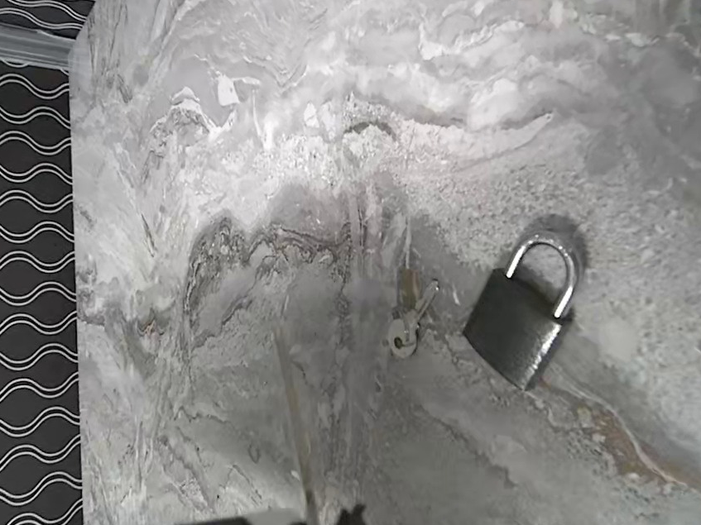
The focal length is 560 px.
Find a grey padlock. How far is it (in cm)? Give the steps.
Location: (515, 326)
Endpoints: (492, 365), (562, 242)
Span in pixels = sqrt((562 - 492)^2 + (365 - 242)^2) = 142 px
Actual span: about 4.8 cm
Depth = focal length * actual span / span in pixels = 560 * 4.8 / 142 = 18.9 cm
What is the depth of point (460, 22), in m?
0.23
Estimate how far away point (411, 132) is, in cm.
25.2
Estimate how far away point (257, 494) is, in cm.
36.0
